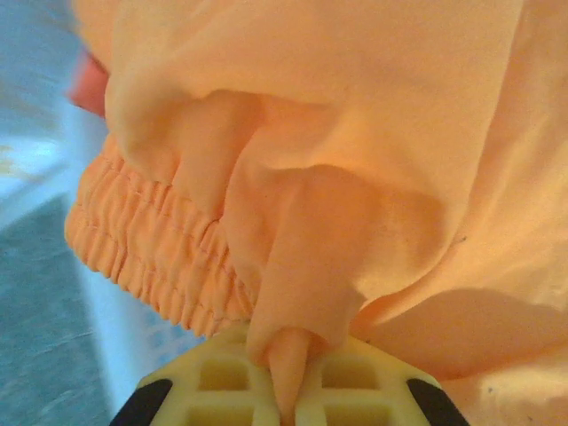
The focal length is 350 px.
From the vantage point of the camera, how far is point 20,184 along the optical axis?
1.011 ft

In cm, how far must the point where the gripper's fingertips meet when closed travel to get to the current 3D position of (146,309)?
9.7

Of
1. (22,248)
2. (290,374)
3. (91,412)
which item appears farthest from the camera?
(22,248)

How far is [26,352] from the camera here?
0.939 feet

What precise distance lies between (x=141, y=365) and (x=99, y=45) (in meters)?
0.144

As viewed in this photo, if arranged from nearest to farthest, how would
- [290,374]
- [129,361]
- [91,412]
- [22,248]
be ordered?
[290,374] → [129,361] → [91,412] → [22,248]

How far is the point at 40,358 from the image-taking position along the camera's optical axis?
28.3cm

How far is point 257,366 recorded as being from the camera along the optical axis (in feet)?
0.224

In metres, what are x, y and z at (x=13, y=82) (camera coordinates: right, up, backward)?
(-0.177, 0.082, -0.222)

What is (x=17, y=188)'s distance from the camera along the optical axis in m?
0.310

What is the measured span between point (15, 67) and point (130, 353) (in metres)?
0.192

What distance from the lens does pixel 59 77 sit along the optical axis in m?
0.233

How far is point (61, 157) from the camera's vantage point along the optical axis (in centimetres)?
30.1

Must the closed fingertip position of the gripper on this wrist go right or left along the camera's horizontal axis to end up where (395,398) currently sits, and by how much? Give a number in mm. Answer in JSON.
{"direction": "right", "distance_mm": 18}

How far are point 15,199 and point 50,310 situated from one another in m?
0.108

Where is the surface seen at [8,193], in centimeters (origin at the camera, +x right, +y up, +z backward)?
(-25.3, 1.5, -31.1)

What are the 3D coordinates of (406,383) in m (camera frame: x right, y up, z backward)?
(0.021, -0.031, -0.062)

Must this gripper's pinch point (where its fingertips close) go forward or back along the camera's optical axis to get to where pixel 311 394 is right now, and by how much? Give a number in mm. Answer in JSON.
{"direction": "back", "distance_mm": 35}

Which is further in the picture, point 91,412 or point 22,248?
point 22,248

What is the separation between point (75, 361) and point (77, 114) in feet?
0.646

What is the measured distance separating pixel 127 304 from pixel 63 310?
173 millimetres

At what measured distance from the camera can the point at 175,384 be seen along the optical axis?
0.062m

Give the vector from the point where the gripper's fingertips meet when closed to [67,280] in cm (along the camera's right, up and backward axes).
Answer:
(-18.3, -2.4, -19.2)

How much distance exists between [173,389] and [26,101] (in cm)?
26.4

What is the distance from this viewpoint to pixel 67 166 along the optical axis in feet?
0.991

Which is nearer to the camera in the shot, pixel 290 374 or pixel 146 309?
pixel 290 374

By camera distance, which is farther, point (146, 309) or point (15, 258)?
point (15, 258)
